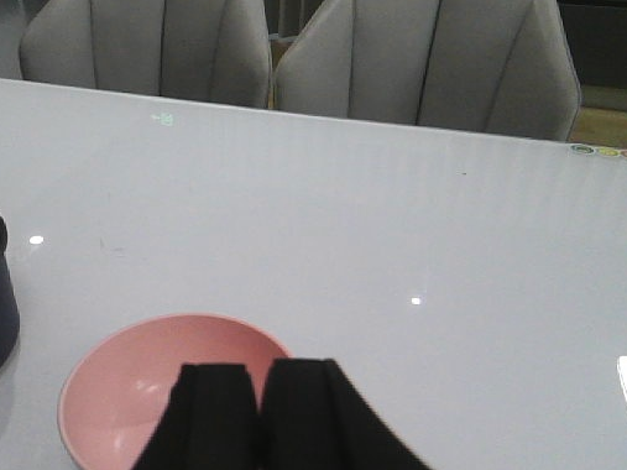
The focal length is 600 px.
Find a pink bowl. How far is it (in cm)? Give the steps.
Pixel: (115, 392)
Edges: (64, 442), (252, 325)
Apparent size = sqrt((252 - 64)^2 + (442 - 325)^2) = 221 px
Actual size: about 13.0 cm
Distance from the camera = focal length * actual size / apparent size = 600 * 13.0 / 221 = 35.3 cm
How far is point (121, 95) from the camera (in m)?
0.914
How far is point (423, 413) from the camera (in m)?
0.395
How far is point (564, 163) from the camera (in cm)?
71.1
